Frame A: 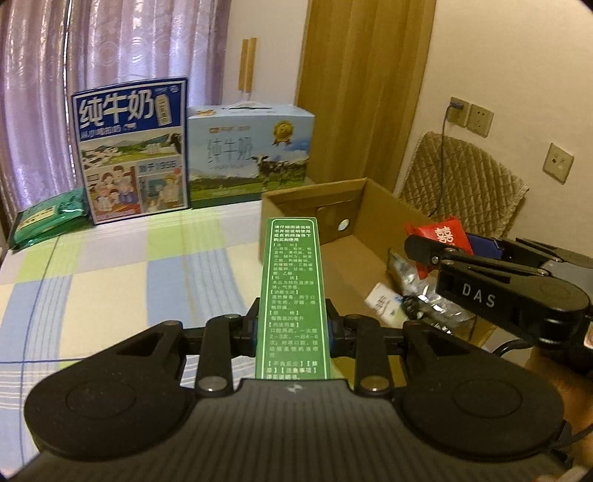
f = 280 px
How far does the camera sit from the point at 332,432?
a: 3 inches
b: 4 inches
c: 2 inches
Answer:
c
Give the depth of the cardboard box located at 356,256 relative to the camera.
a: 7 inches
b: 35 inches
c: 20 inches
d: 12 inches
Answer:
c
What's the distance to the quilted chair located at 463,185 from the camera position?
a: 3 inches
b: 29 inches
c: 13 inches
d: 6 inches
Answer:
b
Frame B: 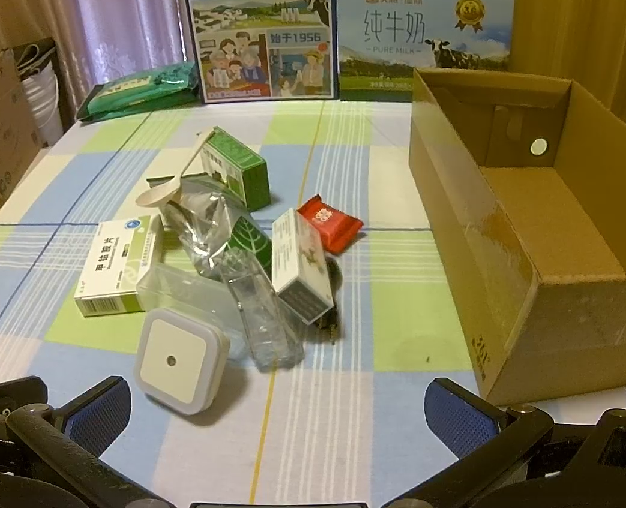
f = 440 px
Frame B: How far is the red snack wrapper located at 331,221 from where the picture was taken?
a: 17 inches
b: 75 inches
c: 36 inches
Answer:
a
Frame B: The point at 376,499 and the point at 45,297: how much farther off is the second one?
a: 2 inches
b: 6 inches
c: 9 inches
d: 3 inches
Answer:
b
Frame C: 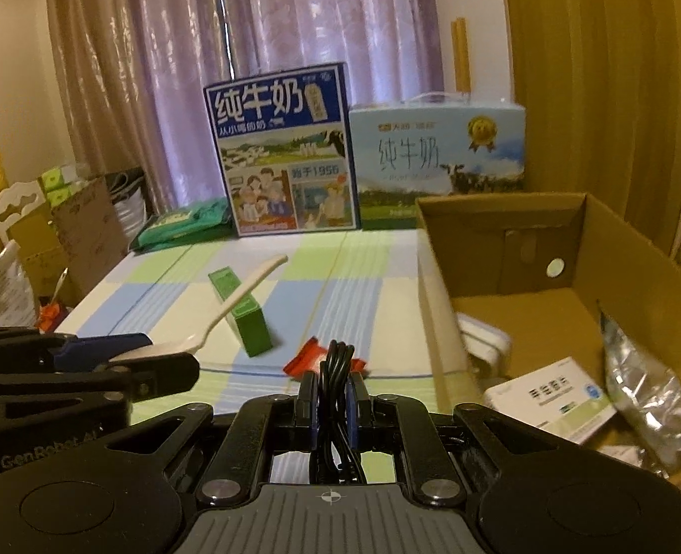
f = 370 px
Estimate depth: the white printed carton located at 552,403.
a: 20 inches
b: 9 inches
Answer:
b
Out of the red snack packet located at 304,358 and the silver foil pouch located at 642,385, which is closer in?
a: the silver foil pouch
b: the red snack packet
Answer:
a
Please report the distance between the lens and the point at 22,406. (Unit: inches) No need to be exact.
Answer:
3 inches
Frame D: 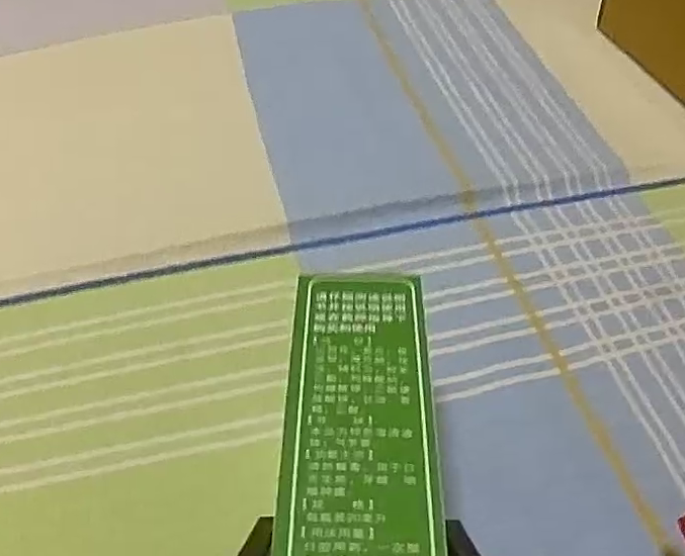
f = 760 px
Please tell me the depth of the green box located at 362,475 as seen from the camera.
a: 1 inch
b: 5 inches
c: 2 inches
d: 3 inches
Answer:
b
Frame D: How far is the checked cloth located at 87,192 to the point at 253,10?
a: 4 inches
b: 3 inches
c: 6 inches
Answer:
c
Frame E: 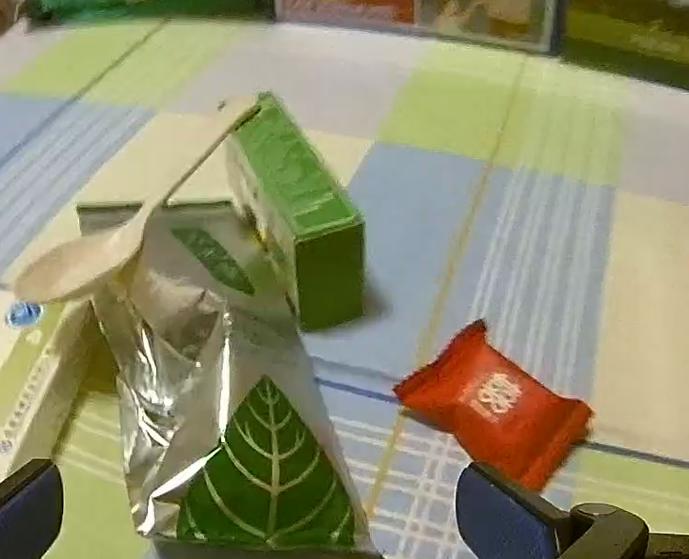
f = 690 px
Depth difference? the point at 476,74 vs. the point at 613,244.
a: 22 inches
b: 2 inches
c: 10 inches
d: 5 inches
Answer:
d
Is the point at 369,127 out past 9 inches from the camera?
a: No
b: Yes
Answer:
b
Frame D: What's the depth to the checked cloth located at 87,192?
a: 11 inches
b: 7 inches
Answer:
a
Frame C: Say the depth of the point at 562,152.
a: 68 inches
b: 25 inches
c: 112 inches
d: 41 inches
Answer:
b
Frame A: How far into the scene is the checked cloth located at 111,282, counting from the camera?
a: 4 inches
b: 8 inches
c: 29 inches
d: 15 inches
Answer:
d
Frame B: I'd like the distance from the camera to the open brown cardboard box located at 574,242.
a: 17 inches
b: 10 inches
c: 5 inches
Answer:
a
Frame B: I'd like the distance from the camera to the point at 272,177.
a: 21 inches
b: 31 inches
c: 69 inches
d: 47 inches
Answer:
a
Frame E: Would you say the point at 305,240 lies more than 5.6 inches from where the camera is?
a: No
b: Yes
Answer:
b
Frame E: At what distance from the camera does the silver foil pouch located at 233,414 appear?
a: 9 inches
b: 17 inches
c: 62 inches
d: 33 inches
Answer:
a
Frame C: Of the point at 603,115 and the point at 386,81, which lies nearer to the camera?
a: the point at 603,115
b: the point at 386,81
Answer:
a
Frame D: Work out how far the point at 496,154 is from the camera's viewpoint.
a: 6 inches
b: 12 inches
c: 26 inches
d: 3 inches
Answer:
b
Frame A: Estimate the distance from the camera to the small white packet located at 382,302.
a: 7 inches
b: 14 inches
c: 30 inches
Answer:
b
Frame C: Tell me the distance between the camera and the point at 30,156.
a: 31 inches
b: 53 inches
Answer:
b
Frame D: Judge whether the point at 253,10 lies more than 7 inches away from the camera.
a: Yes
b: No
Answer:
a
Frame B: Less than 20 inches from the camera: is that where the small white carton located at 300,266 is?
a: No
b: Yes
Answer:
b
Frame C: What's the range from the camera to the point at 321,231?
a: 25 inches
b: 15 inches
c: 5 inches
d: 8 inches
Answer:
a
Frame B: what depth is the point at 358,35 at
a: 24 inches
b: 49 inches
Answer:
a
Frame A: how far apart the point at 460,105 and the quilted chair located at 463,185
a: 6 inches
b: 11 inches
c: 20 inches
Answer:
b
